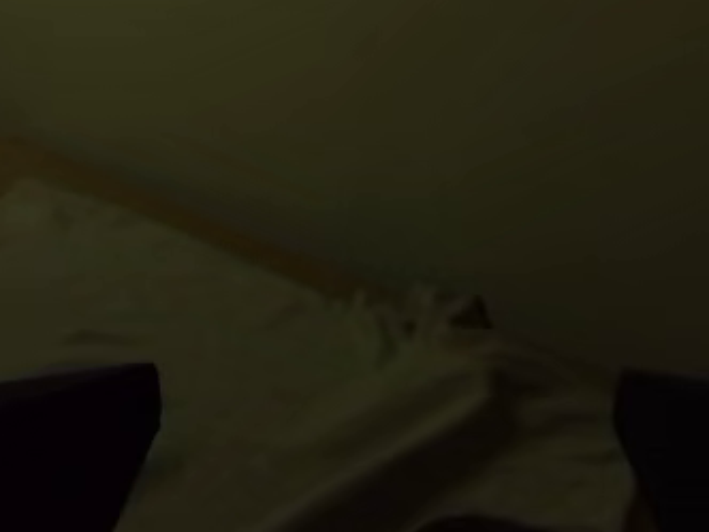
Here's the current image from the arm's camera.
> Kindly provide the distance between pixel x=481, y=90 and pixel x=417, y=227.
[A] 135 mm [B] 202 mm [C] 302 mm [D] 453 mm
A
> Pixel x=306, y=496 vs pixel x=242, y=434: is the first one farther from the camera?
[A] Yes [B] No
B
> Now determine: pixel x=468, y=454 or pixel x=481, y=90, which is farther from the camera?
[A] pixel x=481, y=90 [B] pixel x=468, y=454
A
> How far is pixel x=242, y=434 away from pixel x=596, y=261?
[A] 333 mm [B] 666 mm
A
